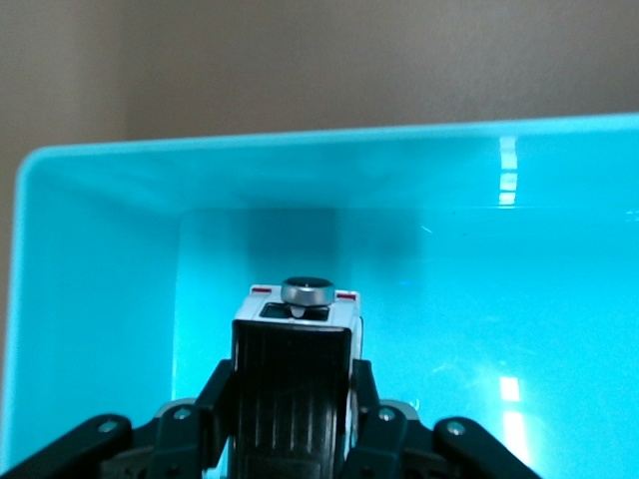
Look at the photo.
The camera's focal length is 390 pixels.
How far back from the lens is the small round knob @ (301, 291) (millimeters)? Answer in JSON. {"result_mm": 150}
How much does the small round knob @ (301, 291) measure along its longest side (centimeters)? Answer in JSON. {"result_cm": 2.1}
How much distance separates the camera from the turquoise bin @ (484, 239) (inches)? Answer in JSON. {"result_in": 9.3}
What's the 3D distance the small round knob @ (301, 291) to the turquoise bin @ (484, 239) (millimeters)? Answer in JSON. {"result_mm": 140}
